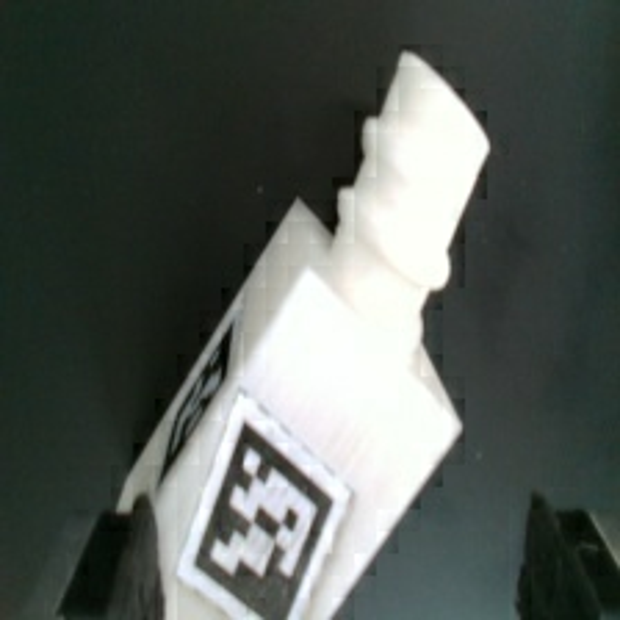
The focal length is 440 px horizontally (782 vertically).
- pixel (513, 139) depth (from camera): 0.11 m
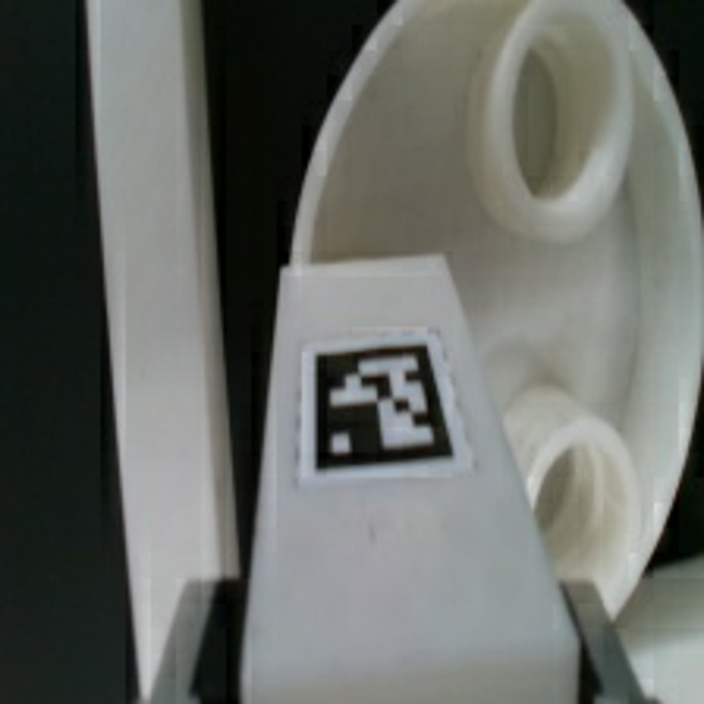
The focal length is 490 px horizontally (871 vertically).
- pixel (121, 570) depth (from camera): 0.14 m
